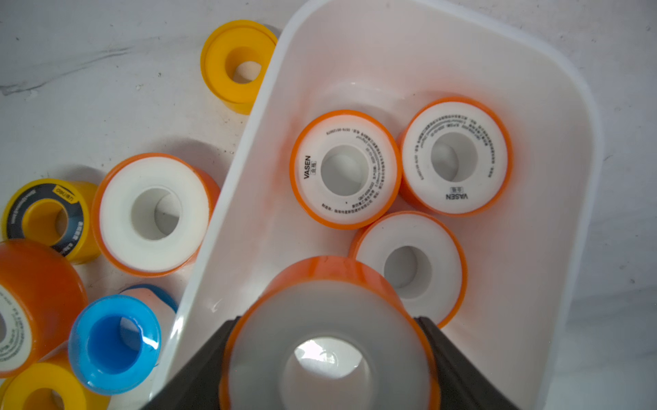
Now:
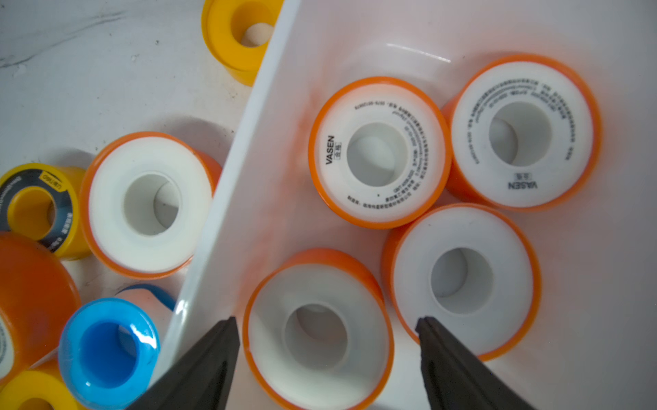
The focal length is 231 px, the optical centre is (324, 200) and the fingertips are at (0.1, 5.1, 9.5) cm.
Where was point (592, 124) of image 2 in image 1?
[507, 151]
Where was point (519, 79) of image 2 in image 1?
[453, 115]
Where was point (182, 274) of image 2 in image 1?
[179, 274]
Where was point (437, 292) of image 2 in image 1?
[394, 283]
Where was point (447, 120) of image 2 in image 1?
[399, 145]
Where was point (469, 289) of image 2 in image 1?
[418, 279]
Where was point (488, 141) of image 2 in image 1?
[430, 162]
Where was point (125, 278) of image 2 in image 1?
[129, 278]
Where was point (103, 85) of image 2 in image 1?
[109, 110]
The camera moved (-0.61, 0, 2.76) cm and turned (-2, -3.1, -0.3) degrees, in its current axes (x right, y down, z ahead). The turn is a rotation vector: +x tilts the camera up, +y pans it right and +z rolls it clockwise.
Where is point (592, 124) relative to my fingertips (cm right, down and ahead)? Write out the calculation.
Same point in image 1: (507, 151)
Lens distortion: small
Without the rotation = (507, 151) rotated by (2, 3.1, 0.3) degrees = (530, 141)
Disparity in x = 530 - 592 = -62 px
Pixels from centre = 530 - 324 = 206 px
Depth = (focal length * move right - pixels from centre * move ahead) / disparity = (231 * (-0.61) - 206 * 2.76) / (-62) = (-140.91 - 568.56) / (-62) = -709.47 / (-62) = 11.4 cm
Right of the camera ~ 13.4 cm
Down from the camera ~ -3.5 cm
Offset = (right, down, depth) - fingertips = (13.4, -3.5, 11.4) - (0.1, 5.1, 9.5) = (13.3, -8.6, 1.9) cm
Would closing now pinch that exact spot? no
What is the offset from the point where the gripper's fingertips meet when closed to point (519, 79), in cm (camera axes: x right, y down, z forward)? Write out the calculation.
Same point in image 1: (453, 115)
Lens distortion: small
Without the rotation = (453, 115) rotated by (2, 3.1, 0.3) degrees = (472, 103)
Disparity in x = 472 - 519 = -47 px
Pixels from centre = 472 - 324 = 148 px
Depth = (focal length * move right - pixels from centre * move ahead) / disparity = (231 * (-0.61) - 148 * 2.76) / (-47) = (-140.91 - 408.48) / (-47) = -549.39 / (-47) = 11.7 cm
Right of the camera ~ 10.0 cm
Down from the camera ~ -5.8 cm
Offset = (right, down, depth) - fingertips = (10.0, -5.8, 11.7) - (0.1, 5.1, 9.5) = (9.9, -10.9, 2.2) cm
Would closing now pinch that exact spot? no
